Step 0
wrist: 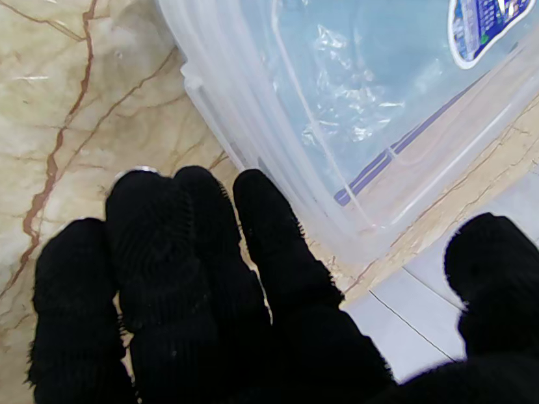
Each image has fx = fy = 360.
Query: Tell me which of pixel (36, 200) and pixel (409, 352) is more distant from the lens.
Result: pixel (409, 352)
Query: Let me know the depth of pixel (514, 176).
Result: 44.7 centimeters
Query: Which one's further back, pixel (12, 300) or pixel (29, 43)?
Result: pixel (12, 300)
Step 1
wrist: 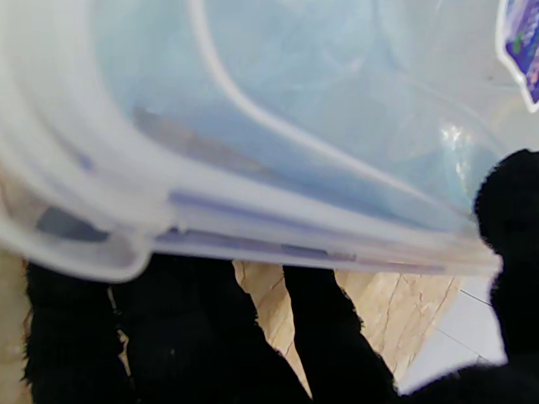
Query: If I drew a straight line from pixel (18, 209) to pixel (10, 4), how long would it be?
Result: 4.9 centimeters
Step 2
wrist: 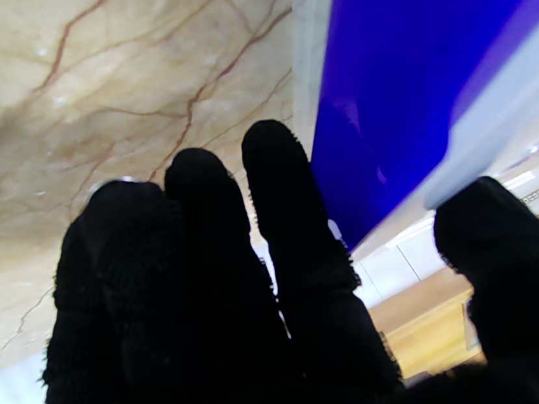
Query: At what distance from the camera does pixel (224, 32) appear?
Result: 11.2 centimeters
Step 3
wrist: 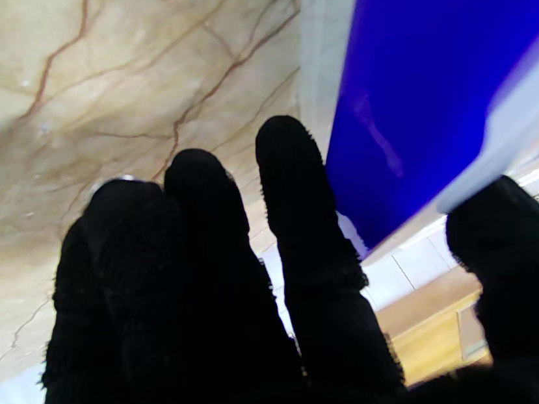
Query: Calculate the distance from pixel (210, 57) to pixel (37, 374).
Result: 44.1 centimeters
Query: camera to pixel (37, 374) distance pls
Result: 39.1 centimeters
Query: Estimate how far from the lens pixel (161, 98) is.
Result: 12.0 centimeters
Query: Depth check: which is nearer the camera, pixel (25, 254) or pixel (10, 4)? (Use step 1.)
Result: pixel (10, 4)
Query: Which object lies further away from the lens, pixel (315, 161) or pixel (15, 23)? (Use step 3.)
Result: pixel (315, 161)
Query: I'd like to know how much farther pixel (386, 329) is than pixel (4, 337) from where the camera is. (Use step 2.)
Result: 11.6 centimeters
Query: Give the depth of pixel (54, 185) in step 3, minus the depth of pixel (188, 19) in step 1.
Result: 3.2 centimeters
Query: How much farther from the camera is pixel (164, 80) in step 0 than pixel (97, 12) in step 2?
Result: 7.2 centimeters
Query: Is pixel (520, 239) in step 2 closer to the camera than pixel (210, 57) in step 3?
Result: yes
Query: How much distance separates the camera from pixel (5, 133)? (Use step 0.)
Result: 13.3 centimeters
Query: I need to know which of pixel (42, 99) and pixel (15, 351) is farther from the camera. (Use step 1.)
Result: pixel (15, 351)
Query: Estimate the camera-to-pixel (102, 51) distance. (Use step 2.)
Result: 9.7 centimeters
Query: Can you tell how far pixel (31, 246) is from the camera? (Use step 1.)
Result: 9.4 centimeters
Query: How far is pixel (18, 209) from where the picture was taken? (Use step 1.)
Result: 9.2 centimeters
